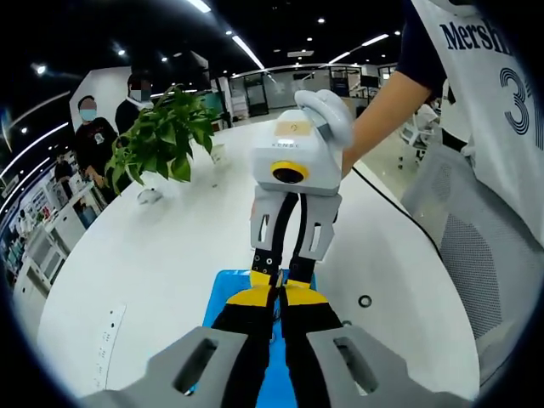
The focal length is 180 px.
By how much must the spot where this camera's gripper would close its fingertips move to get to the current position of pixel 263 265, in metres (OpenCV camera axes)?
(-0.015, -0.002, 0.046)

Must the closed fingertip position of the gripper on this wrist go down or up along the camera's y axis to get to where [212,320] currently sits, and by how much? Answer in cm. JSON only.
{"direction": "down", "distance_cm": 7.4}

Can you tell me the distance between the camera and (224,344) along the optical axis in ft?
0.155

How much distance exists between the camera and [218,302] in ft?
0.620

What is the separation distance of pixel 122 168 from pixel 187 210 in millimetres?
231

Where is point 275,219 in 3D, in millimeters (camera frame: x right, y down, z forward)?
(0, 14, 171)

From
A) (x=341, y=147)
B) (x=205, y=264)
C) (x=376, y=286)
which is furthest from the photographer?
(x=205, y=264)

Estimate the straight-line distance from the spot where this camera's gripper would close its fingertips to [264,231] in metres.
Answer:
0.068

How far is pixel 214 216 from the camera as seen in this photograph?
411 millimetres

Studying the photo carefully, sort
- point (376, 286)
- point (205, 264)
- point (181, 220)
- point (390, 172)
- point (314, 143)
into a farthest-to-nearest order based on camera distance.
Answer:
point (390, 172), point (181, 220), point (205, 264), point (376, 286), point (314, 143)

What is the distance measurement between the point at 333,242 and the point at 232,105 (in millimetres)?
6912

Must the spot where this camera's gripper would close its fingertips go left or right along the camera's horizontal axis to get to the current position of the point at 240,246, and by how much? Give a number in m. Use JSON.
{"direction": "left", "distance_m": 0.068}

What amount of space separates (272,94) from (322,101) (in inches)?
265.27

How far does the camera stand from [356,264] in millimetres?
245

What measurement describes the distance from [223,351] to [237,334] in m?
0.012

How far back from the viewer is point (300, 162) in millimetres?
116

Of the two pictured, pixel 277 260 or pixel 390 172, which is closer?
pixel 277 260

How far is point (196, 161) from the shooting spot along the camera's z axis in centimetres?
83.4

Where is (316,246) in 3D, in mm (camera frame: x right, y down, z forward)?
(37, 36, 153)

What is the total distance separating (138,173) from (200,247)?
1.155ft

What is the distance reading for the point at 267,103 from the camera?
5784mm

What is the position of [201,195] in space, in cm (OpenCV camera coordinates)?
(-22.3, -3.0, 51.2)

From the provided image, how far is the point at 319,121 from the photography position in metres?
0.120

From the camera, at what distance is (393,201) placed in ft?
1.142

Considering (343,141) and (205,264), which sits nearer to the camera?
(343,141)

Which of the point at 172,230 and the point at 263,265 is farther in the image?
the point at 172,230

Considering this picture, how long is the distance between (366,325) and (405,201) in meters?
0.296
